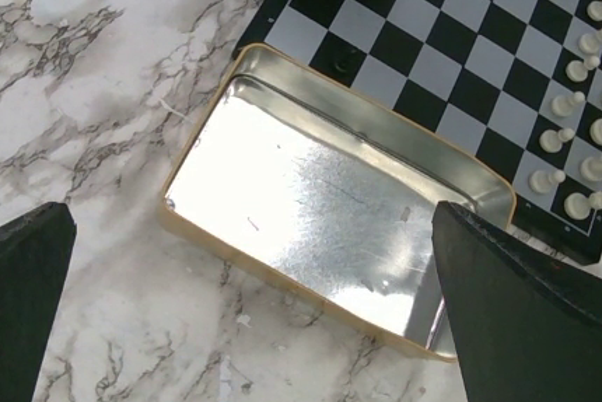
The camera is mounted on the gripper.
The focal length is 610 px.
Measured at the fingertips, my distance to the board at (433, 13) is 0.327 meters.
